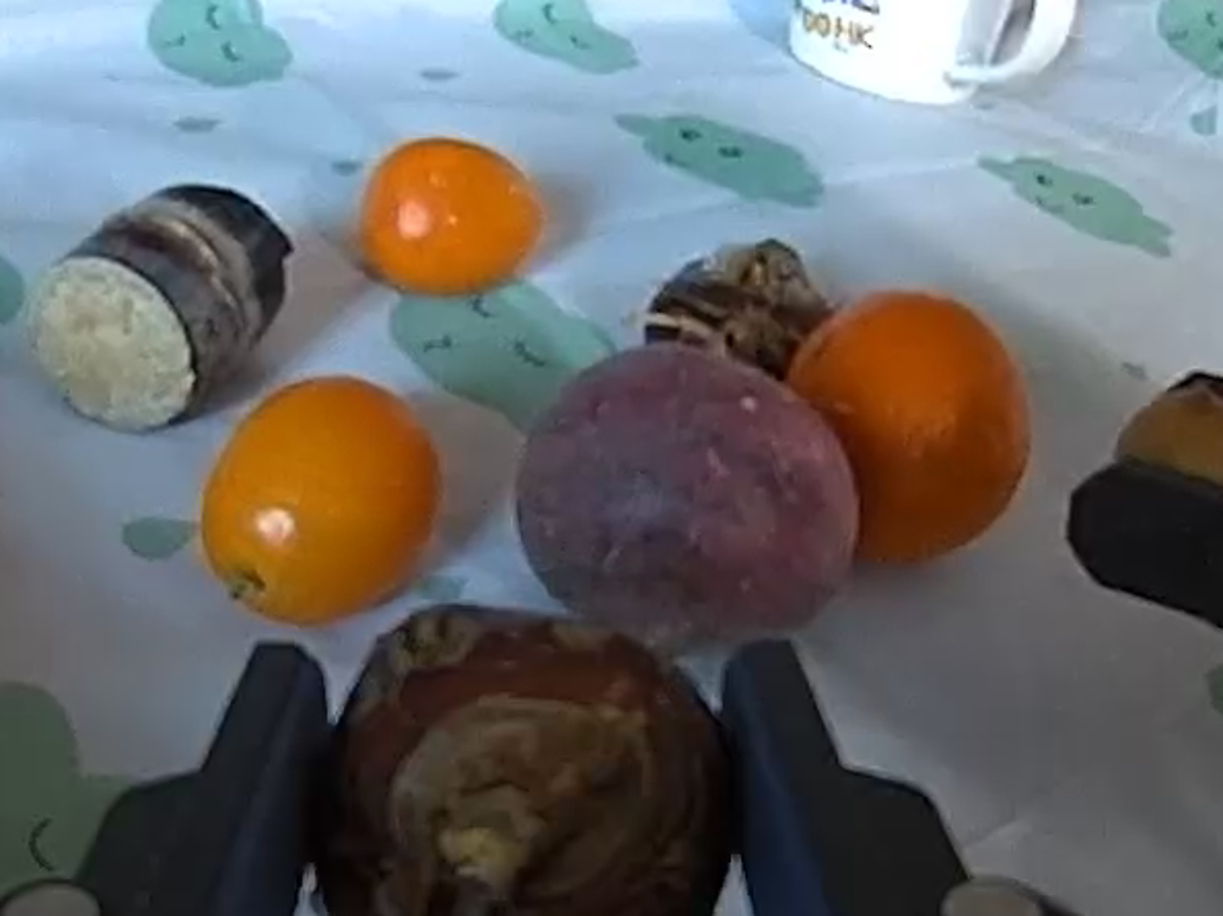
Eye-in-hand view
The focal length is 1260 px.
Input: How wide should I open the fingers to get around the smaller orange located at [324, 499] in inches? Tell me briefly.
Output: Around 1.4 in across.
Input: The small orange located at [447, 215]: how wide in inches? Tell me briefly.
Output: Probably around 1.6 in.
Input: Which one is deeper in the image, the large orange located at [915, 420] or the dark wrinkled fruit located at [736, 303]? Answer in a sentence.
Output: The dark wrinkled fruit is the farther one.
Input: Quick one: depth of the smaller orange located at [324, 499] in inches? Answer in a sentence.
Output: Its depth is about 7.2 in.
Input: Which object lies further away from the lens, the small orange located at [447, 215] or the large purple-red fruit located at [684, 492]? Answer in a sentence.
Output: The small orange lies farther out.
